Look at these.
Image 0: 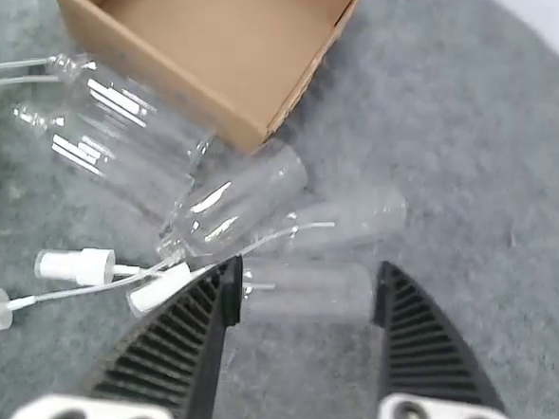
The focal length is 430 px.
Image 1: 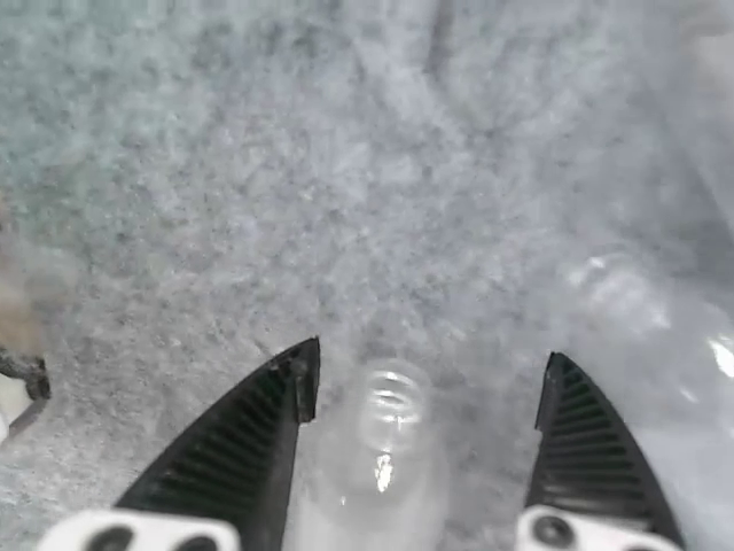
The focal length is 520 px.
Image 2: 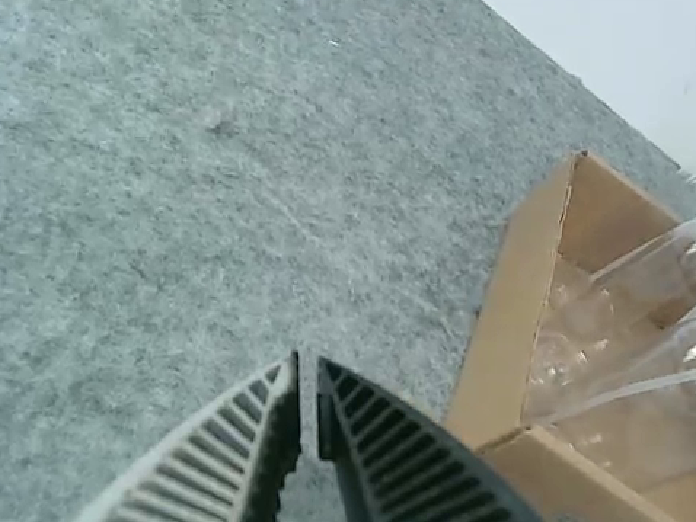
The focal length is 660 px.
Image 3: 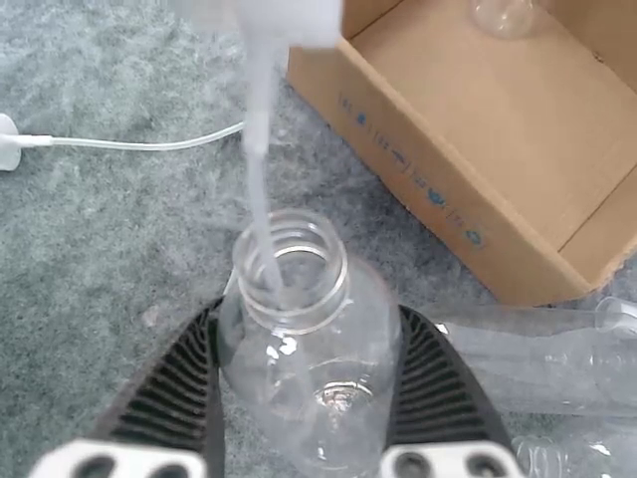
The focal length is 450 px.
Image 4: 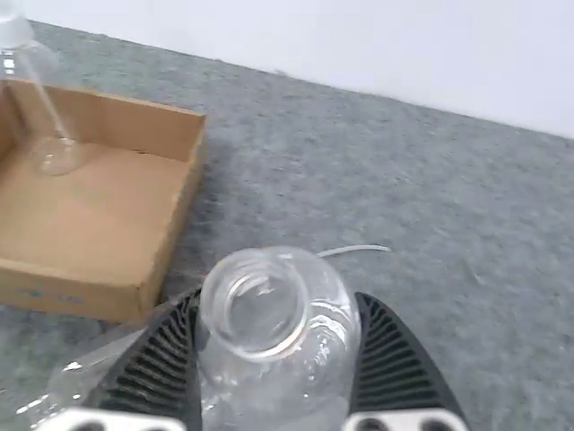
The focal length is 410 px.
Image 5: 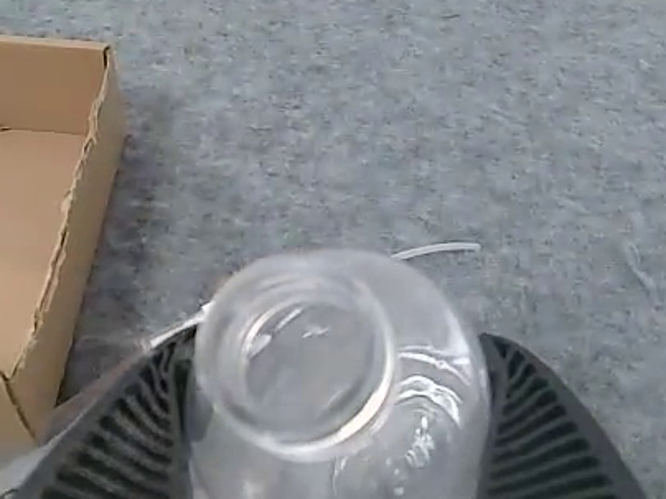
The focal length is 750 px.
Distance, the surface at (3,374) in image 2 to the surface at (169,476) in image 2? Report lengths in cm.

9.8 cm

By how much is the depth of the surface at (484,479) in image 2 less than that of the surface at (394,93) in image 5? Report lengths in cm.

25.7 cm

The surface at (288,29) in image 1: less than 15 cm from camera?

yep

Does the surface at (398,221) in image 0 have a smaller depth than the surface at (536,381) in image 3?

nope

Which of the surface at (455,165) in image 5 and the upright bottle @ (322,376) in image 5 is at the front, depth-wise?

the upright bottle @ (322,376) in image 5

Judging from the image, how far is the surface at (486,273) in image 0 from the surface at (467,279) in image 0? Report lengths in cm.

2.0 cm

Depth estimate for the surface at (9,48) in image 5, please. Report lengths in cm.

29.6 cm

